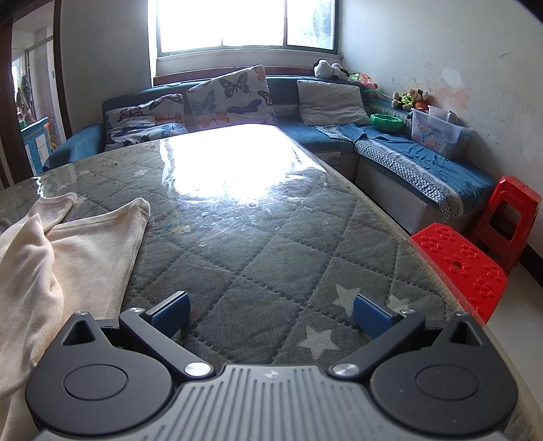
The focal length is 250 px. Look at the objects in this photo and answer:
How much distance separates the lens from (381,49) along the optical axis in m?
1.749

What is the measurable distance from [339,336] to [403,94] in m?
2.262

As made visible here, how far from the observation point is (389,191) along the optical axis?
51.22 inches

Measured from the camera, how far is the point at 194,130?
1.609 meters

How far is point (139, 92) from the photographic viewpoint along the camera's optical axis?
4.789ft

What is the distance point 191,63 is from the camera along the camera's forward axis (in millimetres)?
1983

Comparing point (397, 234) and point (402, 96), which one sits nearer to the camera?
point (397, 234)

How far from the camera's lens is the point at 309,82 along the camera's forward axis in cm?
174.3

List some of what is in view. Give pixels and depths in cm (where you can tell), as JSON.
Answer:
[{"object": "quilted star-patterned table cover", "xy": [288, 265], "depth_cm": 18.1}, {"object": "cream garment", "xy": [51, 257]}]

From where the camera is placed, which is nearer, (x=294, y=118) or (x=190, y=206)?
(x=190, y=206)

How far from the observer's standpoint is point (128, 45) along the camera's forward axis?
126.1cm

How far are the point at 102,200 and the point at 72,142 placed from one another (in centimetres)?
132.9

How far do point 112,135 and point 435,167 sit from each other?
2020 millimetres

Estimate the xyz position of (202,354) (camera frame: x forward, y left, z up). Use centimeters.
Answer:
(12.6, 3.9, -6.5)

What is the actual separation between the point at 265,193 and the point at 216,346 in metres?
0.172

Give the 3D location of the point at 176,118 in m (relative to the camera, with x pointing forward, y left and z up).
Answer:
(1.557, 0.673, 0.841)

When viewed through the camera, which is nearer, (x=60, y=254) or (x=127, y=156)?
(x=60, y=254)

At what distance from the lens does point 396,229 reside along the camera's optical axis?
0.705 feet
